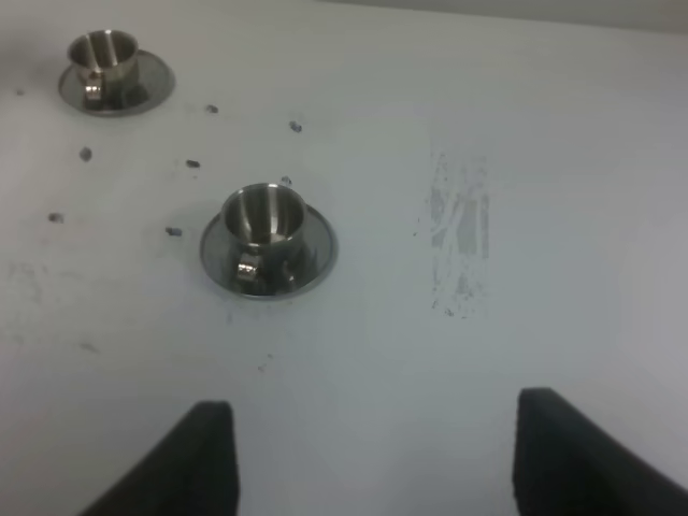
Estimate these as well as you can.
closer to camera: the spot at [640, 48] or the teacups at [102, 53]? The teacups at [102, 53].
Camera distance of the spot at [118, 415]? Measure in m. 0.38 m.
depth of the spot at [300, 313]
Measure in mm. 437 mm.
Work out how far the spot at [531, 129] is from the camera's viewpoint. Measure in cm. 57 cm.
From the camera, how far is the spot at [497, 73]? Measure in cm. 63 cm.
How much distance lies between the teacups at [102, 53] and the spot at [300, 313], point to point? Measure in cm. 32 cm.
